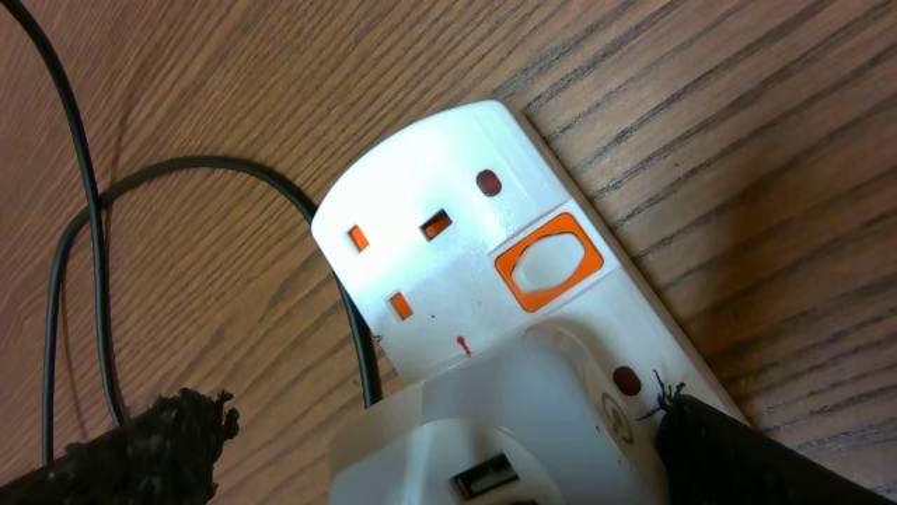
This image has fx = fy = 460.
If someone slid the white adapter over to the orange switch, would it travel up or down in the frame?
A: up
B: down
A

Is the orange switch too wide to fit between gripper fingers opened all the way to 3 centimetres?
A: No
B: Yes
A

